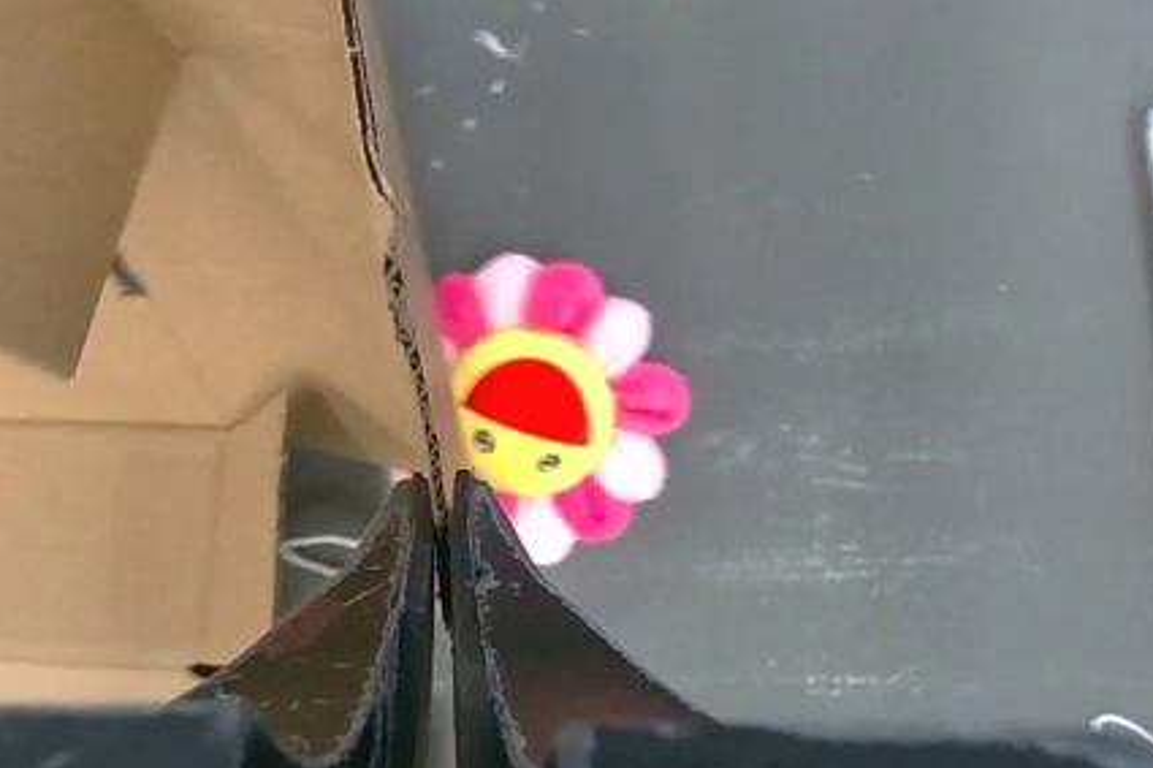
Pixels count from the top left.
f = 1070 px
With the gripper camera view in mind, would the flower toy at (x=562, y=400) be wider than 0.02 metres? Yes
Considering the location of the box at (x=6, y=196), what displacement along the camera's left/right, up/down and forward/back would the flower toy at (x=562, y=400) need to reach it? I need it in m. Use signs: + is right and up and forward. [-0.082, +0.031, -0.104]
